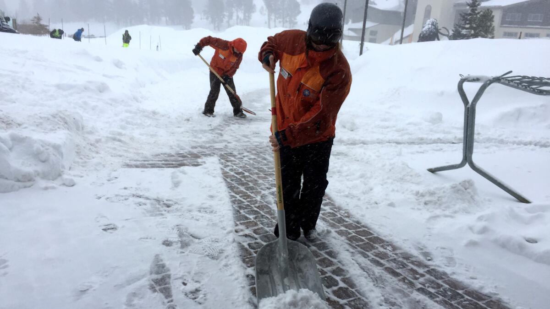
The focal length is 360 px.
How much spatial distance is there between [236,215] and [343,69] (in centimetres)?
182

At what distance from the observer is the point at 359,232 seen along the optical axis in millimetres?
3455

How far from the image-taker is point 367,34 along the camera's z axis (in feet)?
177

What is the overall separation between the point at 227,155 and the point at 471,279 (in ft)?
12.1

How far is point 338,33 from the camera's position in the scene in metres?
2.52

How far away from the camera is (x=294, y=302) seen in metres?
2.19

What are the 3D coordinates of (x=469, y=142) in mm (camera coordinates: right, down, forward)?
(2420, -149, 4543)

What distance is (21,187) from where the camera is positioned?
11.5 ft

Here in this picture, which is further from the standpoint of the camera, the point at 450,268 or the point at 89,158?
the point at 89,158

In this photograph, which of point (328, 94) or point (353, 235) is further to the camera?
point (353, 235)

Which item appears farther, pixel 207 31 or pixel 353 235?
pixel 207 31

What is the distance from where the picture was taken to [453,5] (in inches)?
1684

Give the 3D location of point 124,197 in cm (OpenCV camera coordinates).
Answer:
(-154, 44, 373)

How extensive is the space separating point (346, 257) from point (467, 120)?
2.65m

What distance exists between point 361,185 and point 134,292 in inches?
116

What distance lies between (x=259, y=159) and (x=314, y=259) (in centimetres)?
296

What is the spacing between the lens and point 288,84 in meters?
2.79

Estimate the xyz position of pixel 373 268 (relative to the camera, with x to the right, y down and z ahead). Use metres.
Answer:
(0.78, 0.91, 2.89)

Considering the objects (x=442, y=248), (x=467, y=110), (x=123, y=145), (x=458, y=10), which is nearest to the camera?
(x=442, y=248)

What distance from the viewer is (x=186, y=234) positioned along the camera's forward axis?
3.18 m

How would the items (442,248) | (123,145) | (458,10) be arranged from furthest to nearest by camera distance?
(458,10), (123,145), (442,248)

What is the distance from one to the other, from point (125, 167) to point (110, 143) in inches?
38.7

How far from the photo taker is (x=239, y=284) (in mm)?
2578
